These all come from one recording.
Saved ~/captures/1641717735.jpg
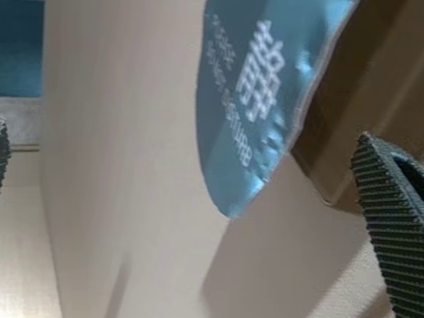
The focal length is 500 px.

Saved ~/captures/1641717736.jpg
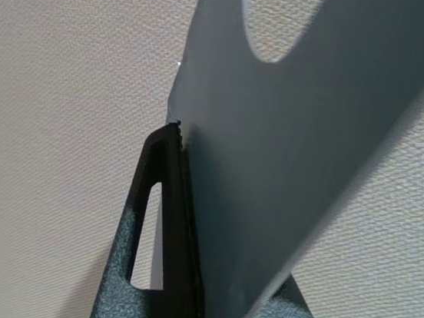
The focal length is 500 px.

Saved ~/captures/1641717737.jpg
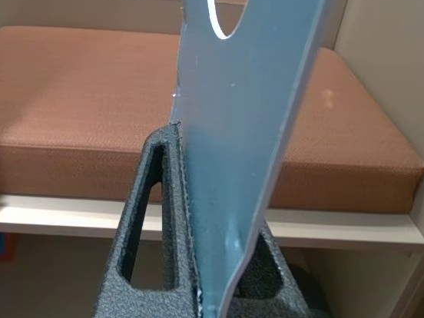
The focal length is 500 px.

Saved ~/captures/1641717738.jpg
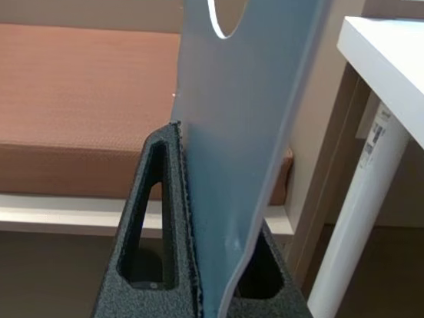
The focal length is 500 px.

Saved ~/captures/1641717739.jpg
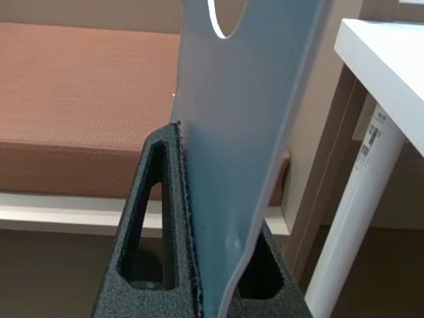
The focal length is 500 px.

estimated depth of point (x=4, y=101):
66.7 centimetres
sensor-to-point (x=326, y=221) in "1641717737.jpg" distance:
69.4 centimetres
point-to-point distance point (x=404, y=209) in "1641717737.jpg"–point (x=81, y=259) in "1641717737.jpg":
61.5 centimetres
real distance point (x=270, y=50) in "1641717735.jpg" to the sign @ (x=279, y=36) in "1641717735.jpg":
0.6 centimetres
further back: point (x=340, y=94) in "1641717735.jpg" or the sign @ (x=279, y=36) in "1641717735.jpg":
Point (x=340, y=94) in "1641717735.jpg"
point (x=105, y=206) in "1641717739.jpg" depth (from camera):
64.8 centimetres
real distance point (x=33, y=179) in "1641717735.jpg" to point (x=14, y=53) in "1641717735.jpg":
72.4 centimetres
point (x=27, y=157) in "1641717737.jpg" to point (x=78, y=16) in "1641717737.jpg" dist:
42.8 centimetres
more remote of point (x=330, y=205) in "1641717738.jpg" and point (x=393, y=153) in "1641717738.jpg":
Point (x=330, y=205) in "1641717738.jpg"
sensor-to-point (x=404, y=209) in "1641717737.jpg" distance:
72.6 centimetres
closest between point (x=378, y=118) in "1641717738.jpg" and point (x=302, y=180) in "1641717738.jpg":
Point (x=378, y=118) in "1641717738.jpg"
